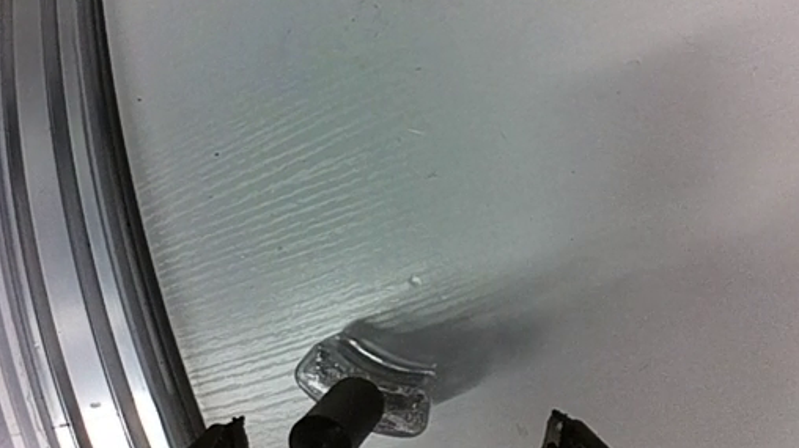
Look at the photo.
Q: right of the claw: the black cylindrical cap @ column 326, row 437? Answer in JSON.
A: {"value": false}
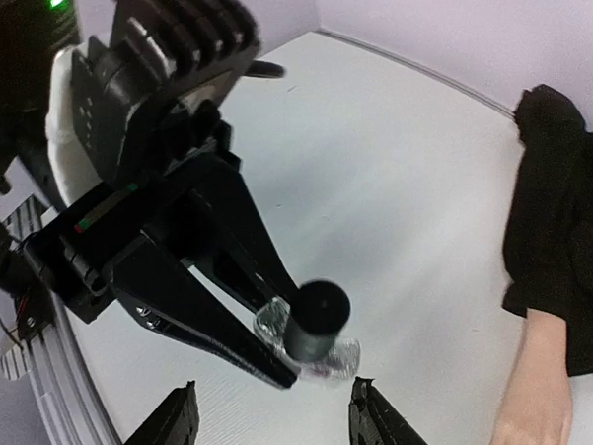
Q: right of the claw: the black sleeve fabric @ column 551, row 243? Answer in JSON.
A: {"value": true}
